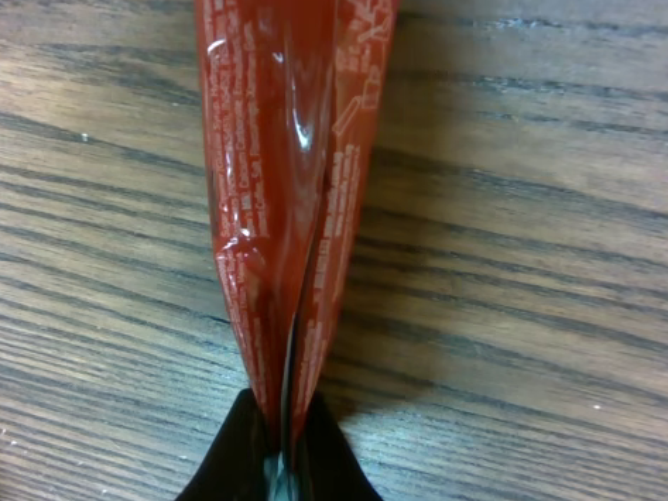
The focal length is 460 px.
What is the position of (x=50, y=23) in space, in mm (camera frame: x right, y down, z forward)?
(-49, -39, 74)

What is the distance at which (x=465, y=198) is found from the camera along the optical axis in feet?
0.26

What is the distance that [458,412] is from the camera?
3.69 inches

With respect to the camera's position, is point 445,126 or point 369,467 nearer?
point 445,126

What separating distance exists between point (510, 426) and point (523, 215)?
43 mm

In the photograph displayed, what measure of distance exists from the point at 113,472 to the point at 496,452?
0.298 feet

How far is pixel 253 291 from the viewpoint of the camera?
0.07m

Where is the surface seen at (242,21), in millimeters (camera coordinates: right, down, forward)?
(-14, -34, 66)

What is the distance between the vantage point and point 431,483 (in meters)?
0.10

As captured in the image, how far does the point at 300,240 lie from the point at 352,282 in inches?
0.67

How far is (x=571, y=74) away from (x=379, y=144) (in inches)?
1.16

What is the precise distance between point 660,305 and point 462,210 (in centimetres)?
3.7

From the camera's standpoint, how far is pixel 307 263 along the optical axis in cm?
7.4

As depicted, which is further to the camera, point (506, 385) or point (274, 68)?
point (506, 385)

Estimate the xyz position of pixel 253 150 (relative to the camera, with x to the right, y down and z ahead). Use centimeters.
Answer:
(-1.3, -1.5, 7.0)

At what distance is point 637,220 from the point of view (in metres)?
0.08

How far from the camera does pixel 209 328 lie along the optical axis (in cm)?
9.2

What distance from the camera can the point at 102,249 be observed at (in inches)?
3.47

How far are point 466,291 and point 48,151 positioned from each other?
0.269 ft

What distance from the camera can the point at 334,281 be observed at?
76 mm
